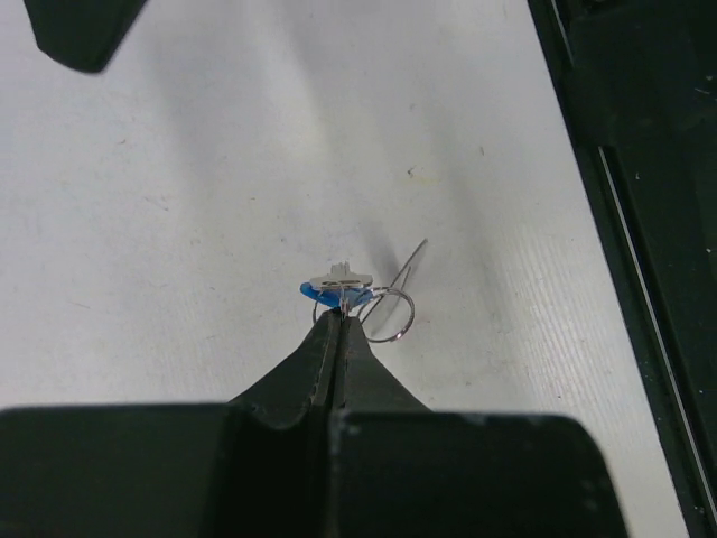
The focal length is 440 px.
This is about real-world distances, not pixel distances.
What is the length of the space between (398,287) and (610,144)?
0.170 meters

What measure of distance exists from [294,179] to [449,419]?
30.0 centimetres

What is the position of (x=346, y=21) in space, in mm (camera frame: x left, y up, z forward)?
(7, 182, 316)

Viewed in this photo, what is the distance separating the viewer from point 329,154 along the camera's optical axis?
0.315 m

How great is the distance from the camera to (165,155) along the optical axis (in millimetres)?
333

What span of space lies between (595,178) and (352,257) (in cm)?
17.1

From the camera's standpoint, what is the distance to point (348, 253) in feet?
1.019

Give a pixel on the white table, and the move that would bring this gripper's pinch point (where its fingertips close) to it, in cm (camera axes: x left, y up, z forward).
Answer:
(224, 169), offset (9.2, 9.4, 17.6)

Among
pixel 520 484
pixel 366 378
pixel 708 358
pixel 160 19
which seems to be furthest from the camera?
pixel 160 19

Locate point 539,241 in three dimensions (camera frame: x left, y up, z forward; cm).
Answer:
(-12.2, 2.2, 29.3)

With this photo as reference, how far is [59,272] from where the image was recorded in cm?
34.2

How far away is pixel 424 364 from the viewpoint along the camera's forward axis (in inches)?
11.85

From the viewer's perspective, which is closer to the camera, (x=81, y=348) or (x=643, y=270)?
(x=643, y=270)

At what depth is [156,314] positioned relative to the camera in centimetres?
32.9

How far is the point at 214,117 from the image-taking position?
328 mm

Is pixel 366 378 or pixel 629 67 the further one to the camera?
pixel 629 67

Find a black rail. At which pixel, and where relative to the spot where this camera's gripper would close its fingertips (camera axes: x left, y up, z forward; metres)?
(627, 169), offset (-0.184, 0.086, 0.138)

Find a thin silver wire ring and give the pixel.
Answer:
(391,316)

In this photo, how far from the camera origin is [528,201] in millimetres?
295

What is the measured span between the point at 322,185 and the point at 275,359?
129 millimetres
